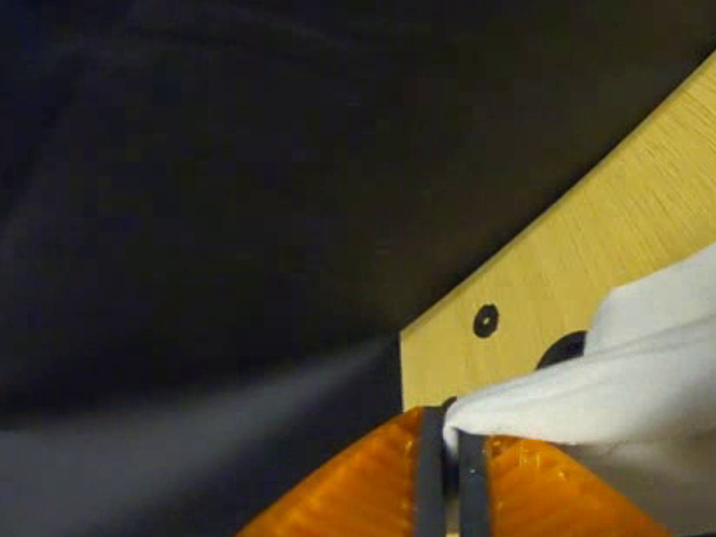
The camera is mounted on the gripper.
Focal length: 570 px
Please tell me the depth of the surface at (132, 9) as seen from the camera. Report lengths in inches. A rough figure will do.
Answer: 7
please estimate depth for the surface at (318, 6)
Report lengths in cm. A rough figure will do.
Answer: 19
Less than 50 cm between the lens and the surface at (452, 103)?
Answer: Yes.
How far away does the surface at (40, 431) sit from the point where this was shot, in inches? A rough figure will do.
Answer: 15
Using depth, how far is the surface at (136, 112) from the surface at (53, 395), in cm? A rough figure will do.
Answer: 28
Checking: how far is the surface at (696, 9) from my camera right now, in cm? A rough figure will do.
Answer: 22
